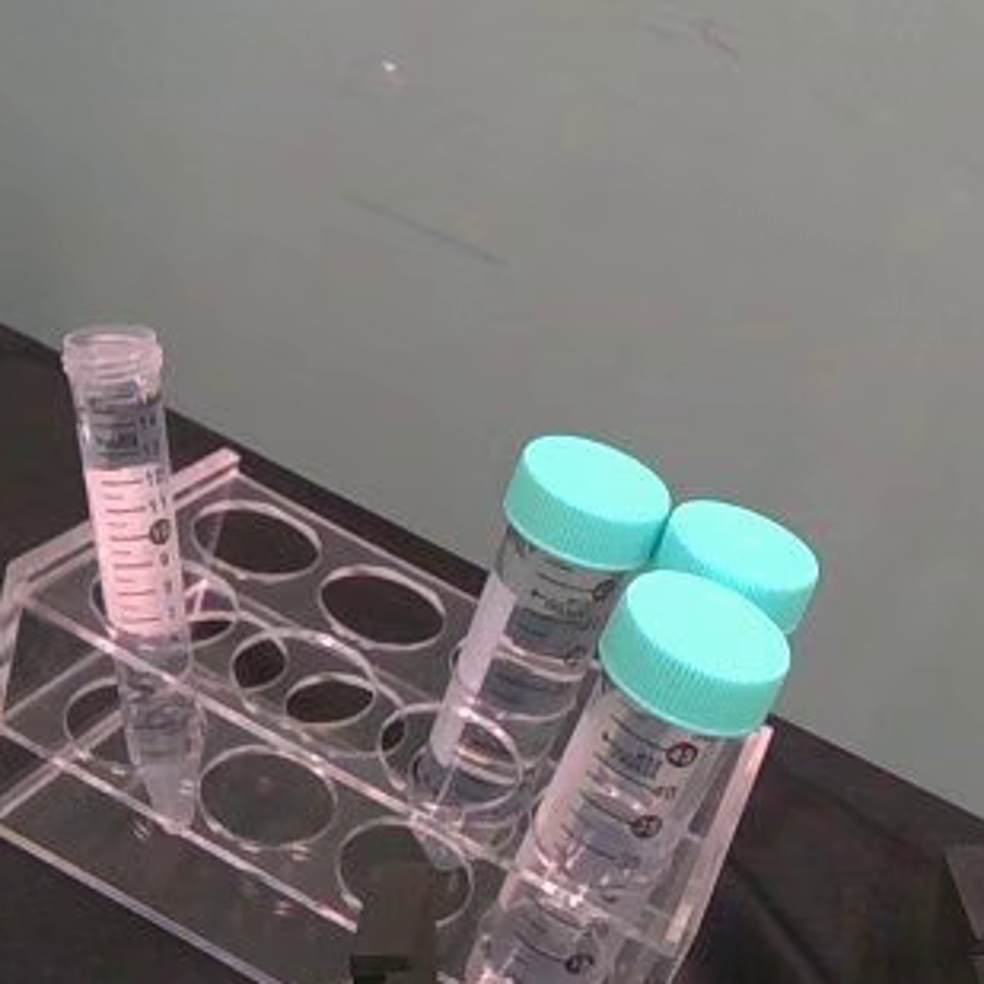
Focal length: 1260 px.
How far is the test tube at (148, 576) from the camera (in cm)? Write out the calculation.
Physical size ≈ 1.6 cm
Endpoints: (102, 582), (181, 573)
Size in pixels = sqrt((181 - 102)^2 + (582 - 573)^2) = 80 px
Distance from the camera = focal length * physical size / size in pixels = 1260 * 1.6 / 80 = 25.2 cm
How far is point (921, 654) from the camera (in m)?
0.80
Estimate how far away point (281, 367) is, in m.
0.86
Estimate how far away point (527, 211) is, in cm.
76.8
